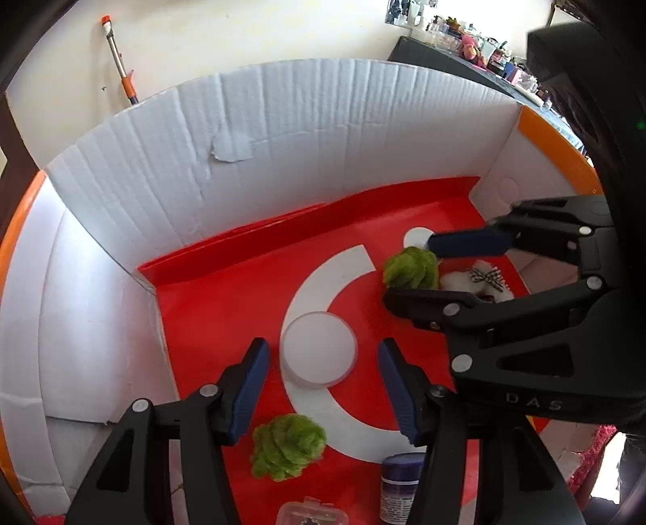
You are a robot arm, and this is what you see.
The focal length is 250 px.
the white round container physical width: 37 millimeters
